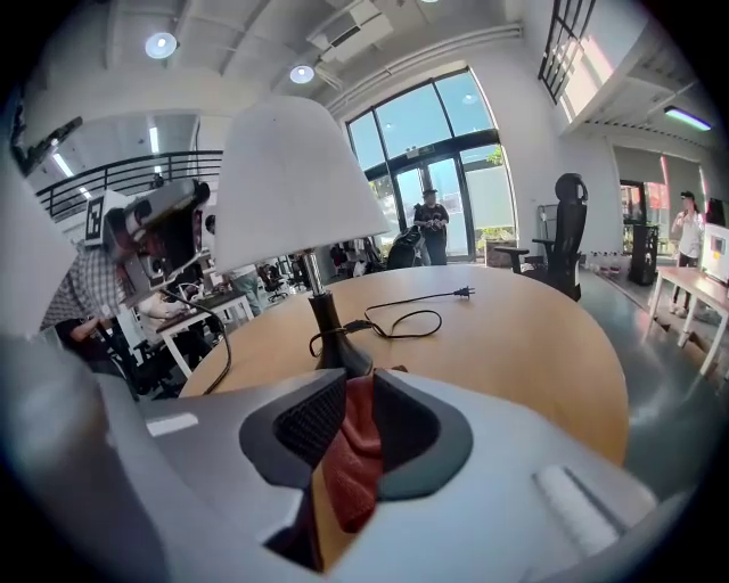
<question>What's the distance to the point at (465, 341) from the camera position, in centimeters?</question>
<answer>Somewhere near 25.3 centimeters.</answer>
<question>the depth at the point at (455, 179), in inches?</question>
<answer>About 113.1 inches from the camera.</answer>
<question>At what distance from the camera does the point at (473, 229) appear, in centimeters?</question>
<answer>About 301.8 centimeters from the camera.</answer>
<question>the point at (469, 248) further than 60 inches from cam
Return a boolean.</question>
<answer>True</answer>
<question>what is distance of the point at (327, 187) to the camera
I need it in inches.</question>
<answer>About 5.7 inches.</answer>
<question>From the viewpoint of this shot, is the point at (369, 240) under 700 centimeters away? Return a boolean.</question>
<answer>True</answer>
